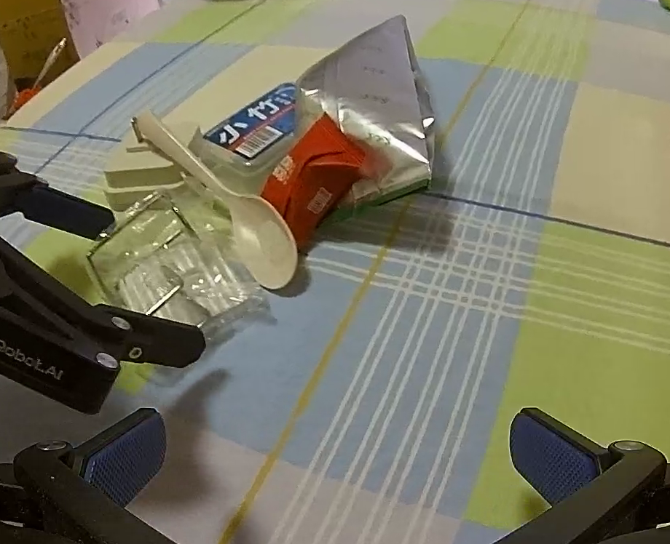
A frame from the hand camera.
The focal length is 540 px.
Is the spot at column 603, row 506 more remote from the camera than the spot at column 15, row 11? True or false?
false
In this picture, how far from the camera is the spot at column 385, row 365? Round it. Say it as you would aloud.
twenty-three centimetres
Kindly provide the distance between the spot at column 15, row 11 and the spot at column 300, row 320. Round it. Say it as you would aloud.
one hundred nineteen centimetres
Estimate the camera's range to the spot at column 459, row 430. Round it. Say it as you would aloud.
twenty centimetres
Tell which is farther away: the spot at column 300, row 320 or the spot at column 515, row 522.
the spot at column 300, row 320
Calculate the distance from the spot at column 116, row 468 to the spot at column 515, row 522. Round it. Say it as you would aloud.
fourteen centimetres
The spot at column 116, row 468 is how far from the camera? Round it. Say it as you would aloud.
ten centimetres
